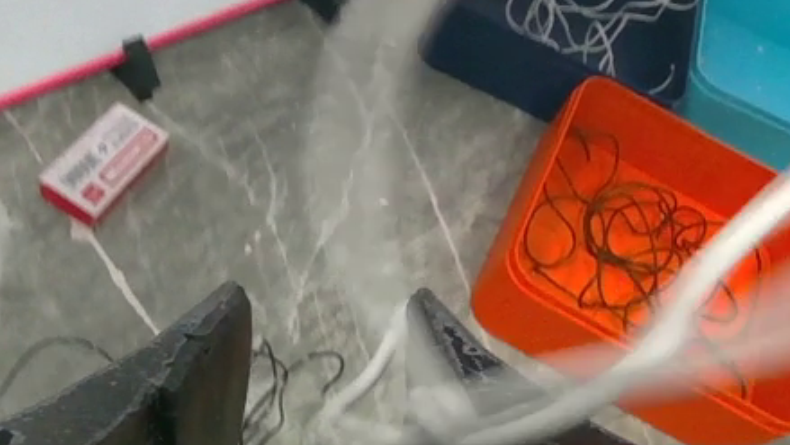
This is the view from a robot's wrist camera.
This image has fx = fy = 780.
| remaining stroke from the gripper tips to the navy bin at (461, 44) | 0.35 meters. |
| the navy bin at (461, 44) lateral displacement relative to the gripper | Right 0.07 meters. |
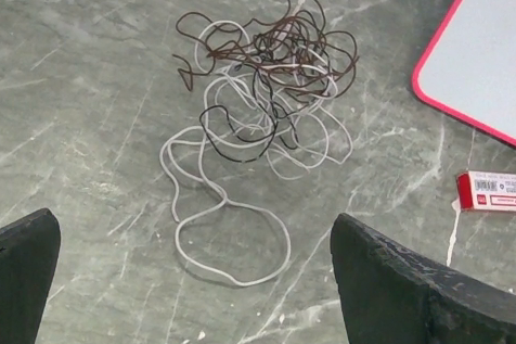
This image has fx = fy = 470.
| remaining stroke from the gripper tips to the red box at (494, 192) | 0.18 meters. |
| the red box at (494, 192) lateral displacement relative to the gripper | Right 0.28 meters. |
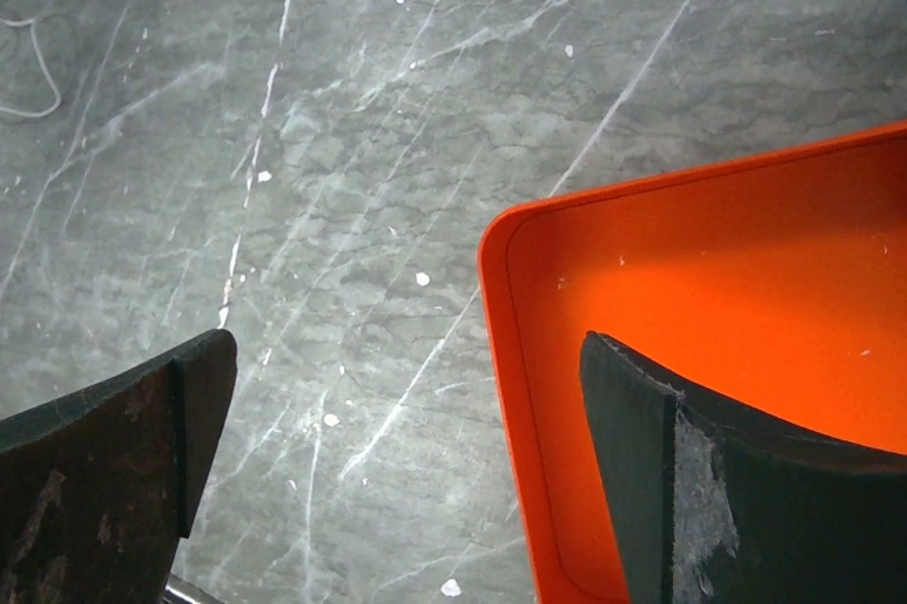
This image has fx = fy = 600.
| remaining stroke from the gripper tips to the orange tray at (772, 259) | 0.08 meters. |
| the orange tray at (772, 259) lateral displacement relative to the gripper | Right 0.15 meters. |
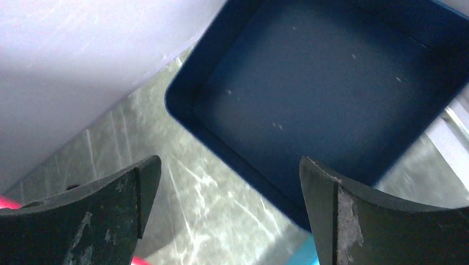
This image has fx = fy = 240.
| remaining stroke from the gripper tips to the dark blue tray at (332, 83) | 0.10 meters. |
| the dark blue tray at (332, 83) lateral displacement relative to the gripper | Right 0.10 meters. |
